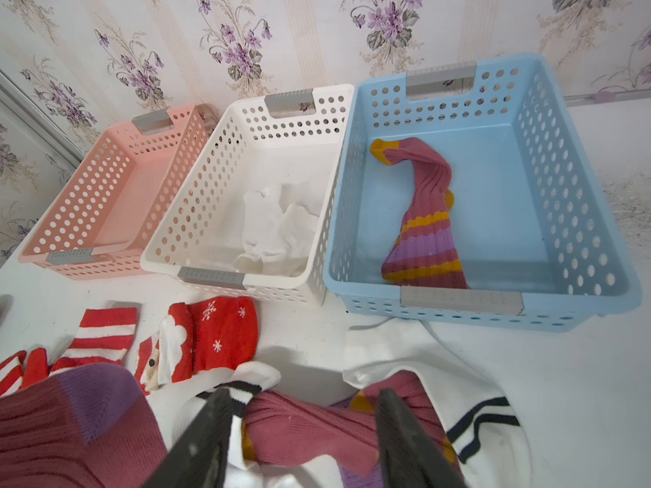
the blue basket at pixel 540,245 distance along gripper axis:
19.9 centimeters.
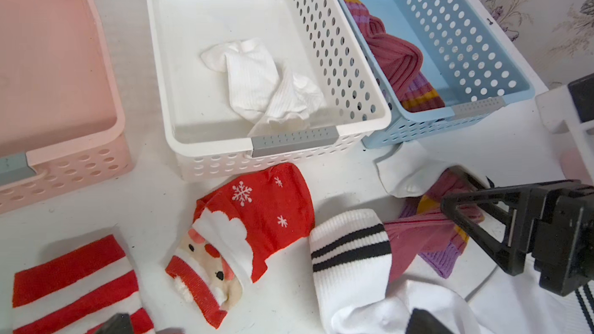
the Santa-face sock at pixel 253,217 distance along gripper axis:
16.5 centimeters.
